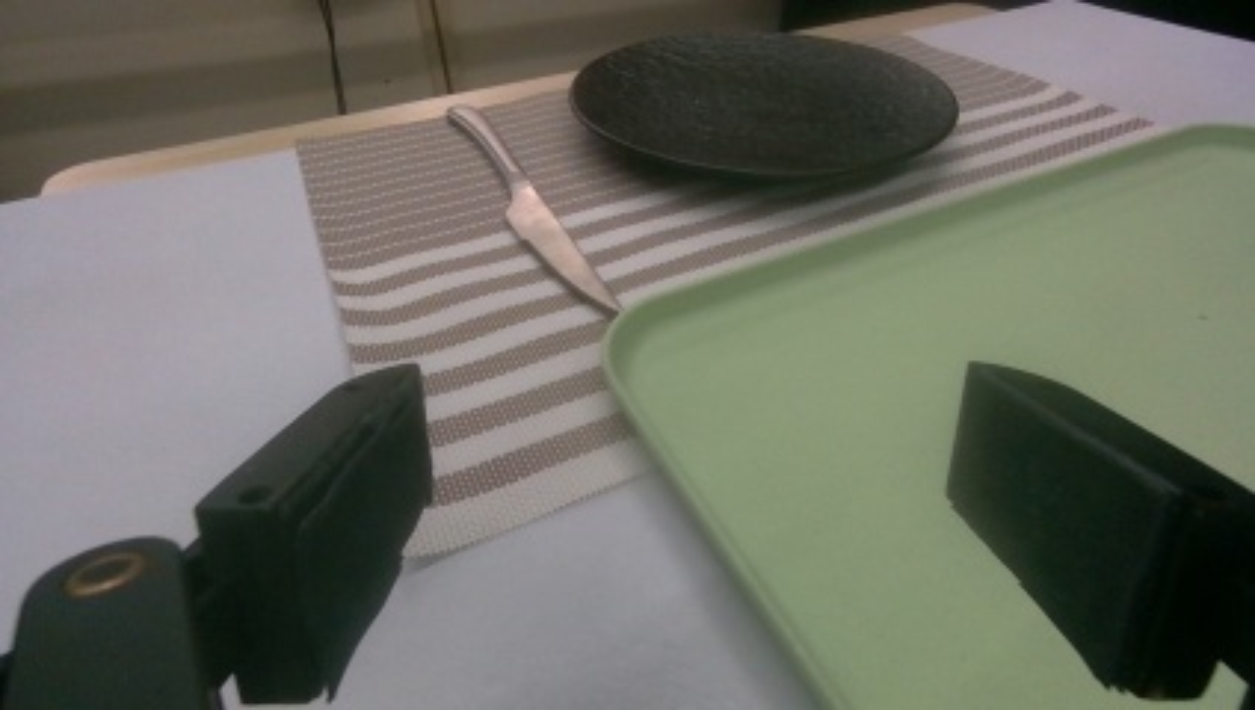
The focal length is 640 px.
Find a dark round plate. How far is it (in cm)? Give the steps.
Location: (729, 105)
Edges: (572, 105), (954, 105)
Span in the image = 954 − 572 = 382 px
Physical span ≈ 20.2 cm
Distance from the camera = focal length × physical span / span in the image = 640 × 20.2 / 382 = 33.8 cm
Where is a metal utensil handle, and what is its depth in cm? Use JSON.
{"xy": [469, 119], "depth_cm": 37.6}
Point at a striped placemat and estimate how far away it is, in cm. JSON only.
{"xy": [451, 300], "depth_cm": 25.2}
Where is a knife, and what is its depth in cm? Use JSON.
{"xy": [528, 214], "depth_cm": 29.6}
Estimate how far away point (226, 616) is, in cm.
6.0
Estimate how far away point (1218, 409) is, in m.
0.203
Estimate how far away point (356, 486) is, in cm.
7.2
